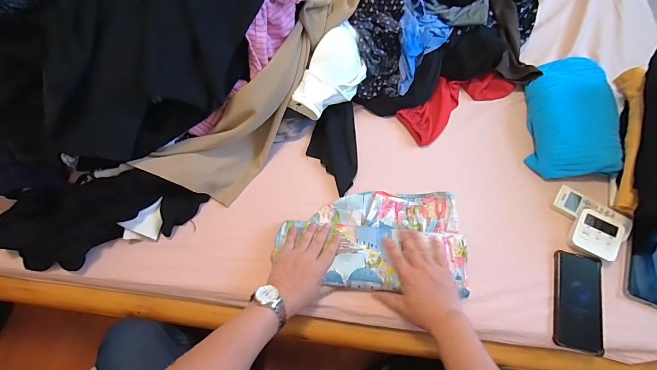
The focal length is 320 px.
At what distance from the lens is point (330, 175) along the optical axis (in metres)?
0.673

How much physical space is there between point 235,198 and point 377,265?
317mm

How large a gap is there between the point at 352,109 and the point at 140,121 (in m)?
0.420

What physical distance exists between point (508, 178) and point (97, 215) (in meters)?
0.809

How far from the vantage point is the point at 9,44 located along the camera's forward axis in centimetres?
47.4

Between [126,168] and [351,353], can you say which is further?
[351,353]

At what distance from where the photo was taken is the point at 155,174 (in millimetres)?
609

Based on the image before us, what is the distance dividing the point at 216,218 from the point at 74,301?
31.1 cm

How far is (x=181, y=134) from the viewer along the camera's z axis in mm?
632

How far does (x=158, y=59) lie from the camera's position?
50.6cm

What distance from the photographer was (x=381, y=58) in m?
0.698

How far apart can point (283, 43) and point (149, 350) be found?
0.622m

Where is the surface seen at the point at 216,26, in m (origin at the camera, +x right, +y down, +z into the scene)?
(-0.179, -0.253, 0.514)

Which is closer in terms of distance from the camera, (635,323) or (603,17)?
(635,323)

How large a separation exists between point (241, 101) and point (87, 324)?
0.977 meters

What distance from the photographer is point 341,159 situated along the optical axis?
2.223 ft

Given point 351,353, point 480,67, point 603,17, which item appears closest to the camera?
point 480,67

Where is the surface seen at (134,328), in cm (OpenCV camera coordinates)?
(-36.3, 26.7, 60.1)

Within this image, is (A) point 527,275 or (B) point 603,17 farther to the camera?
(B) point 603,17

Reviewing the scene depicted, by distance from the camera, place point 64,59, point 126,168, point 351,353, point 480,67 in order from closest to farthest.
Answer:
point 64,59, point 126,168, point 480,67, point 351,353

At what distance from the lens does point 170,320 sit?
634 millimetres

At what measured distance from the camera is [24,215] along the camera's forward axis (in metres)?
0.612

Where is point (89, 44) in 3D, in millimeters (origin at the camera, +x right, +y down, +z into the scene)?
(-345, -203, 463)
